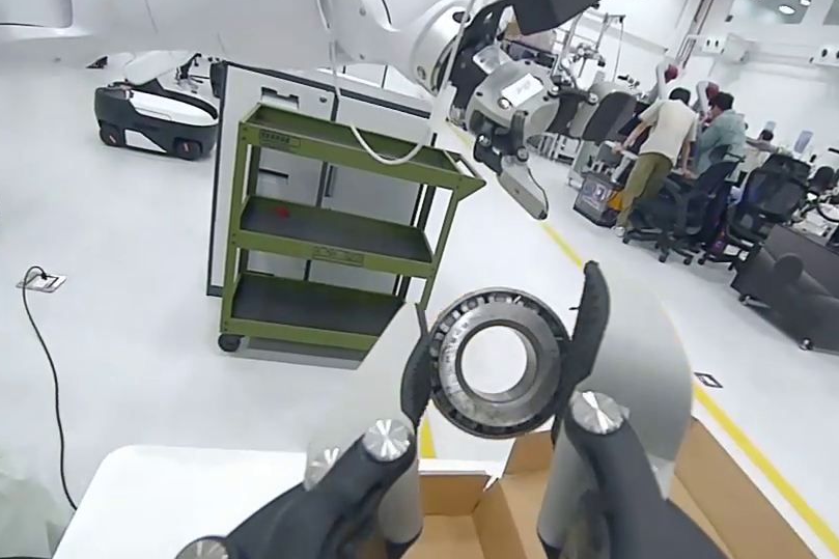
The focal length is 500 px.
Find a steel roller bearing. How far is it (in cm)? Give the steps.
Position in the image: (521, 408)
Edge pixels: (482, 436), (509, 290)
Size in pixels = √((509 − 482)² + (436 − 290)²) = 148 px
Actual size ≈ 3.5 cm
Depth = focal length × actual size / size in pixels = 500 × 3.5 / 148 = 11.8 cm
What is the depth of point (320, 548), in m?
0.07
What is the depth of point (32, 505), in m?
0.54
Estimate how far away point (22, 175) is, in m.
2.14
